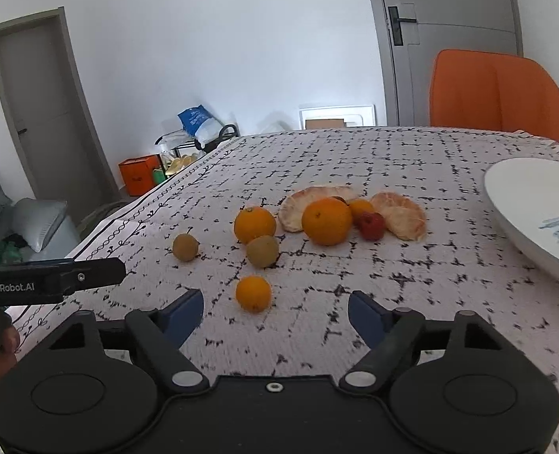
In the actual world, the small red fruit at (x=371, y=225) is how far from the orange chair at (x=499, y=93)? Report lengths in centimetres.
72.2 cm.
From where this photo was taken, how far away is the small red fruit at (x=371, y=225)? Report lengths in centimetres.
23.7 cm.
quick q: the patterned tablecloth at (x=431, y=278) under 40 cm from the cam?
Yes.
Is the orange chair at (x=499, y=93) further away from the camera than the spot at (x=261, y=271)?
Yes.
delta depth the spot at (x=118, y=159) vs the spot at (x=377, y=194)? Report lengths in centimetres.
219.4 cm.
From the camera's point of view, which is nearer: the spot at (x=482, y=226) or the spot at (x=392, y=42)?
The spot at (x=482, y=226).
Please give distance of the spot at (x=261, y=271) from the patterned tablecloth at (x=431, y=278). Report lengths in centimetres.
13.4 cm.
